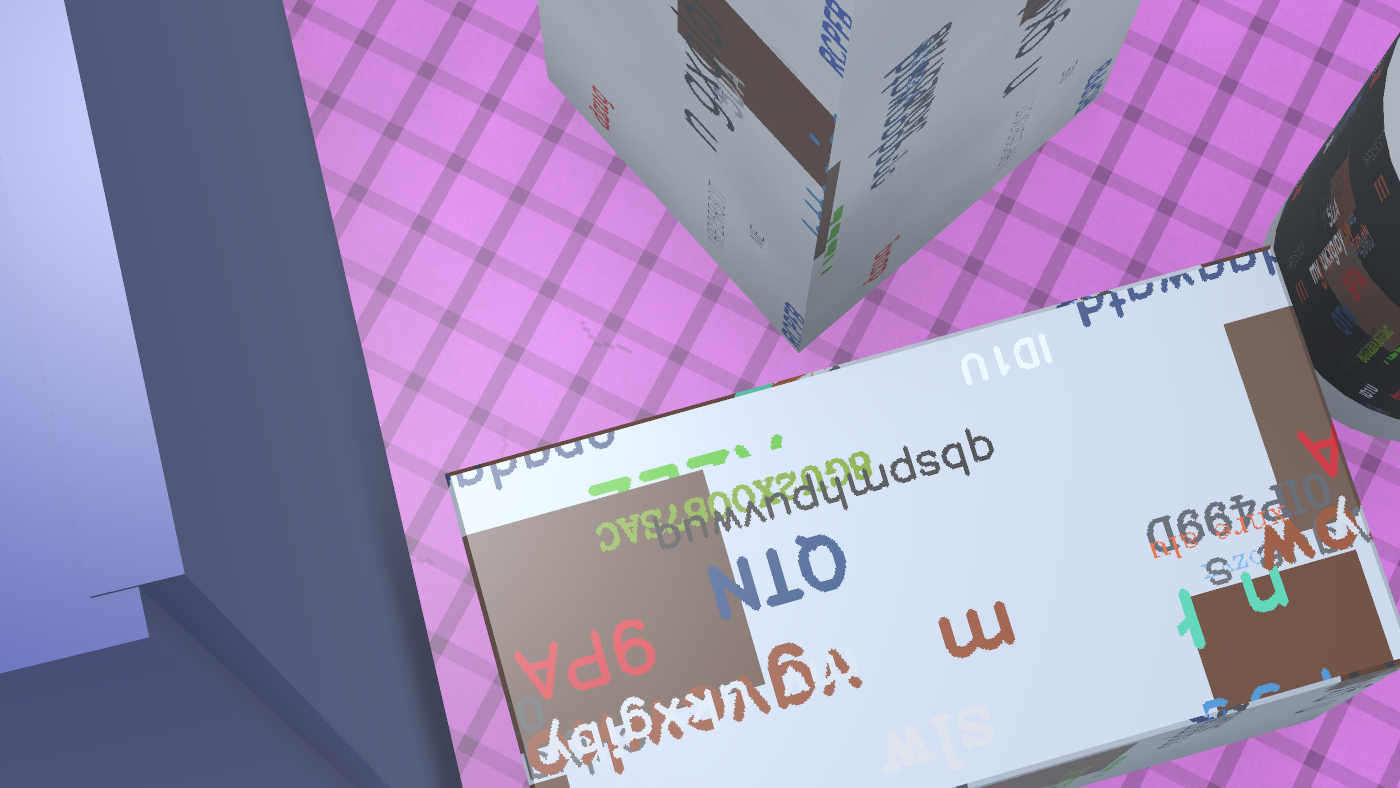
Based on this photo, what's the distance between the surface at <789, 74> and the surface at <92, 543>?
Around 21.2 cm

Based on this photo, what's the distance between the surface at <723, 683> and the surface at <191, 364>?
Around 20.9 cm

Based on this photo, what's the distance between the surface at <197, 293> and the surface at <356, 508>?
Around 14.6 cm

What distance is the surface at <1102, 775> from the camera at?
Around 48.3 cm

What is the distance between the camera and the surface at <197, 293>?
Around 24.7 cm

Who is nearer to the camera, the surface at <92, 543> or the surface at <789, 74>?
The surface at <92, 543>

Estimate the camera's range to the surface at <723, 683>.
Around 42.8 cm

